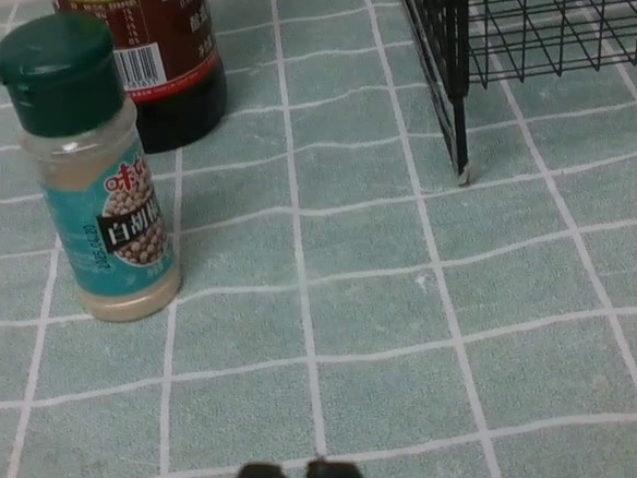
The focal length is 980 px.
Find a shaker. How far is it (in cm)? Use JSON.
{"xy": [96, 169], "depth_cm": 30.9}
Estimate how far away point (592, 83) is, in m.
0.42
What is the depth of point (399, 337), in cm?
32.5
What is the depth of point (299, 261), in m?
0.36
